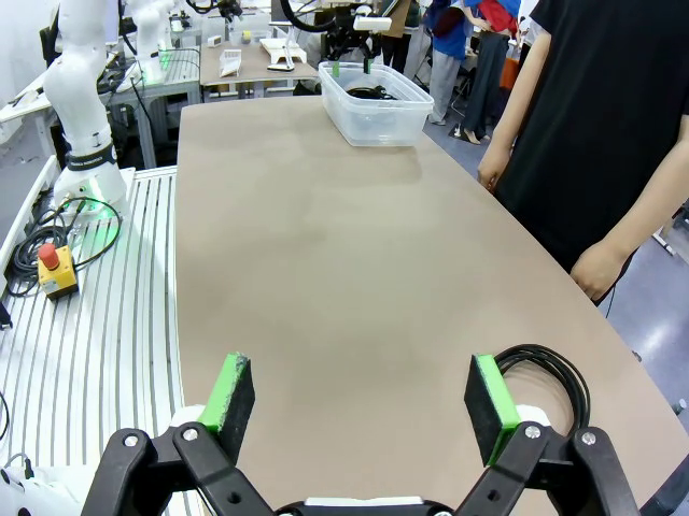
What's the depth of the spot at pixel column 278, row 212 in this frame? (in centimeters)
62.9 cm
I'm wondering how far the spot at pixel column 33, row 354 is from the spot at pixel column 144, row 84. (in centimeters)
154.3 cm
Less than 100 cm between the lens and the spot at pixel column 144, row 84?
No
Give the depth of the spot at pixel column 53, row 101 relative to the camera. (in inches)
23.3 in
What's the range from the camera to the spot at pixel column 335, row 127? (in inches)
35.7 in
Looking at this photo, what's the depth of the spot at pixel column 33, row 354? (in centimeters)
52.0 cm
